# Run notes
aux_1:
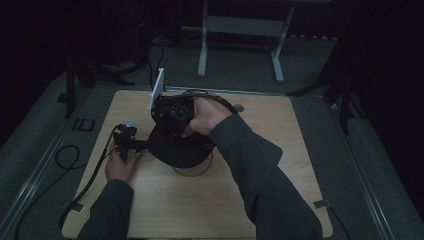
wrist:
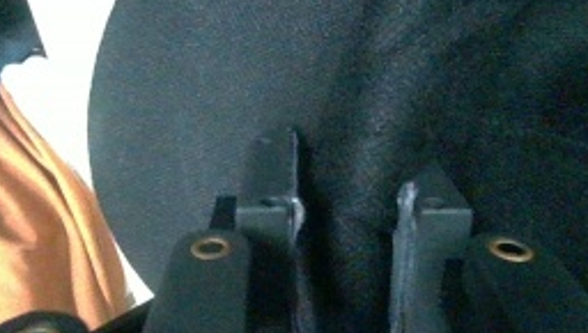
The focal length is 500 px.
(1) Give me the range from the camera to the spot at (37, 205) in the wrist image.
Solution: 386 mm
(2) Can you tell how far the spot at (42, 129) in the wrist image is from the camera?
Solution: 395 mm
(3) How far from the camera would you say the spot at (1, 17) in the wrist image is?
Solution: 395 mm
